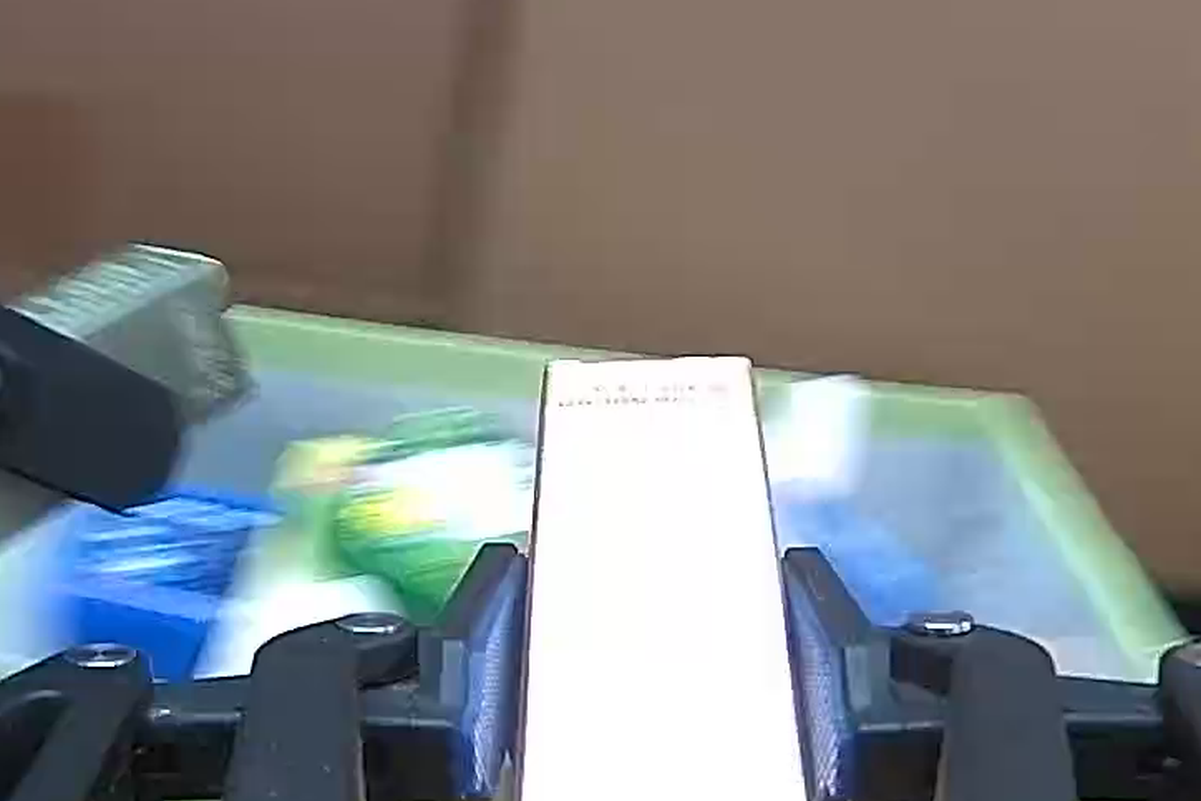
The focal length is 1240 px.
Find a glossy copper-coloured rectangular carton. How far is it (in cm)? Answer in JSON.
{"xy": [661, 612], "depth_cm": 10.8}
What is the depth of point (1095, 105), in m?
0.371
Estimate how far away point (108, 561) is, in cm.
26.8
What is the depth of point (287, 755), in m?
0.073
